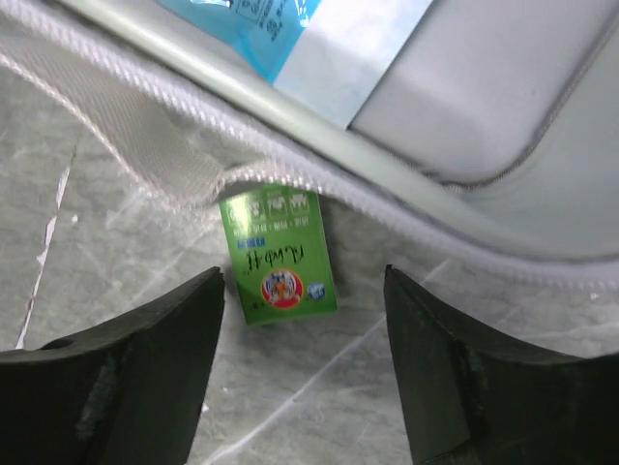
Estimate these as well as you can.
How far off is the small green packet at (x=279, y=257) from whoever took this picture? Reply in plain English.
Seen from the camera, the small green packet at (x=279, y=257) lies at a depth of 13.4 centimeters.
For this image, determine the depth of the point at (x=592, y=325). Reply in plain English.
The point at (x=592, y=325) lies at roughly 15.0 centimeters from the camera.
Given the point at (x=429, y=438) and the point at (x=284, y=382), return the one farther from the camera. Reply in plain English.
Comparing the point at (x=429, y=438) with the point at (x=284, y=382), the object at greater depth is the point at (x=284, y=382).
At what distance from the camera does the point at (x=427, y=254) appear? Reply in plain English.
Along the camera's viewing axis, the point at (x=427, y=254) is 14.8 centimeters out.
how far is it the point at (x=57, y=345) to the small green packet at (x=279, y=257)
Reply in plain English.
The distance separating the point at (x=57, y=345) and the small green packet at (x=279, y=257) is roughly 7.1 centimeters.
